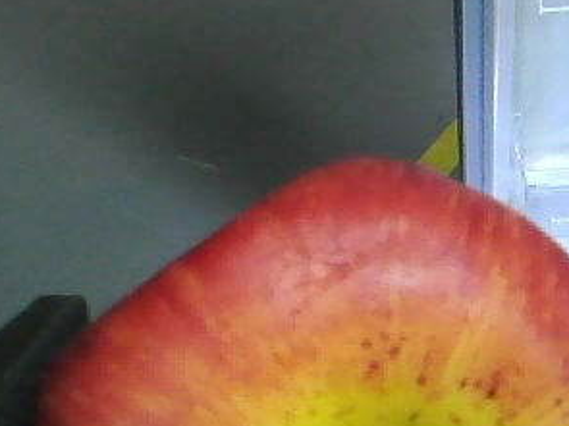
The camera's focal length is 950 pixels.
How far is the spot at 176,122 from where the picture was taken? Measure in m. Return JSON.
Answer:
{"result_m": 1.54}
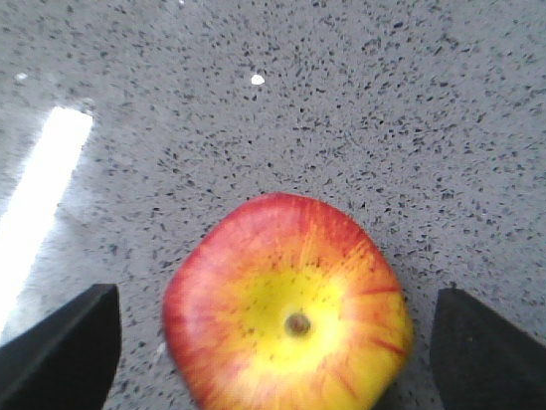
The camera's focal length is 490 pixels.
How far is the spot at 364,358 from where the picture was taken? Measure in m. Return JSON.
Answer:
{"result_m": 0.12}
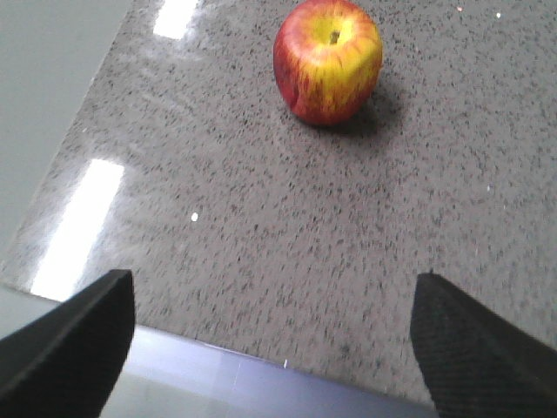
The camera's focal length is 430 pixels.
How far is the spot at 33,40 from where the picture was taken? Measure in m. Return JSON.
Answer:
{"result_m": 0.33}
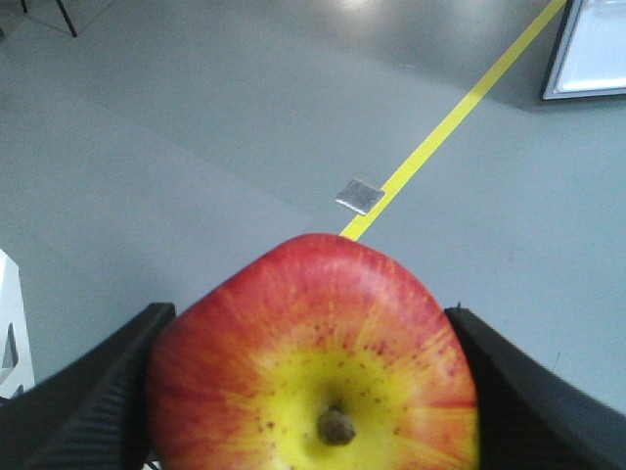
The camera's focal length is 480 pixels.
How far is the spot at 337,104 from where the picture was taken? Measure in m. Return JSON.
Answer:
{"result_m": 1.83}
